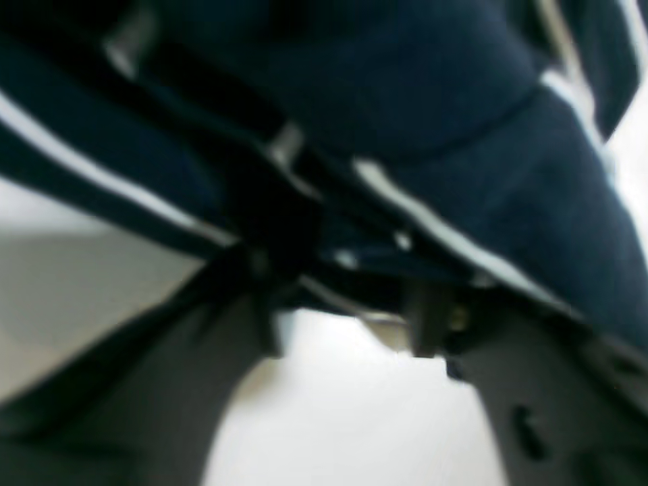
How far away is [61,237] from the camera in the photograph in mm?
101

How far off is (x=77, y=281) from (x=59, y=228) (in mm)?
15

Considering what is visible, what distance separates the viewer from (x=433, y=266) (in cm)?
8.9

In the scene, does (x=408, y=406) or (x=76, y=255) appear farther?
(x=408, y=406)

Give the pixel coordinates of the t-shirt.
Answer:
(429, 136)

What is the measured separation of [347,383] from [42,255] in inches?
3.91

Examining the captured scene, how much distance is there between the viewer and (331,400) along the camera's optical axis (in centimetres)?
13.3

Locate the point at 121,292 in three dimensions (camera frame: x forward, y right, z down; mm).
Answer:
(107, -55, 14)

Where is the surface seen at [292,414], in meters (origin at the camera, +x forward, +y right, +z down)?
(0.128, -0.010, 0.060)

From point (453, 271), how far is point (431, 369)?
0.073 m

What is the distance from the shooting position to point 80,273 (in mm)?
104

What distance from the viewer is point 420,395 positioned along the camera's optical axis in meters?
0.145

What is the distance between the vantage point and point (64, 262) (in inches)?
4.04

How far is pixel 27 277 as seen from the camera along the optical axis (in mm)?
100

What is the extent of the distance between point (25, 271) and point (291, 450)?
0.096 metres

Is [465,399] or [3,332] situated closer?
[3,332]

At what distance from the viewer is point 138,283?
10.6 centimetres
